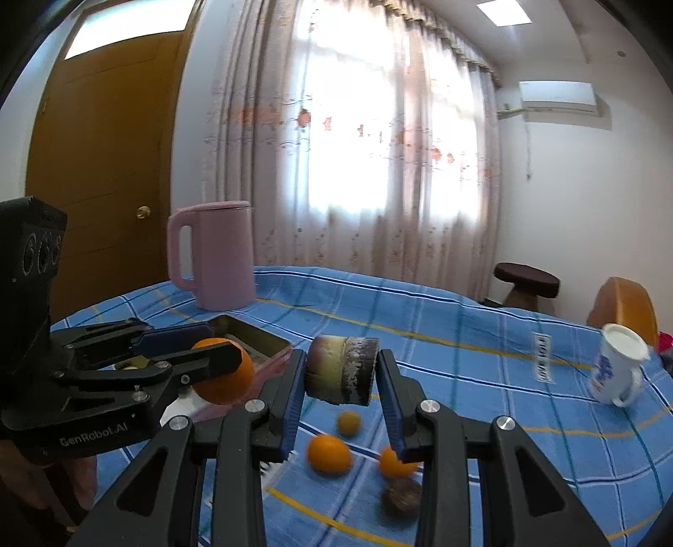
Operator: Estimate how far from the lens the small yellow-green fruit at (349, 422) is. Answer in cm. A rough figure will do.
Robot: Approximately 22 centimetres.
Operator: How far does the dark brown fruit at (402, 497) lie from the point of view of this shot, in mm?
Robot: Maybe 136 millimetres.
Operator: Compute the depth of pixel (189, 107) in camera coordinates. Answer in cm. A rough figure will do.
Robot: 77 centimetres.
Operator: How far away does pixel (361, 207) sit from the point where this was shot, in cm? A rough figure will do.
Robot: It's roughly 134 centimetres from the lens.
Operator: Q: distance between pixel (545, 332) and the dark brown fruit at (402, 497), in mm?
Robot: Estimated: 364 millimetres.
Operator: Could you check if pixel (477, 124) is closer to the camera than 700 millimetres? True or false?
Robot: False.
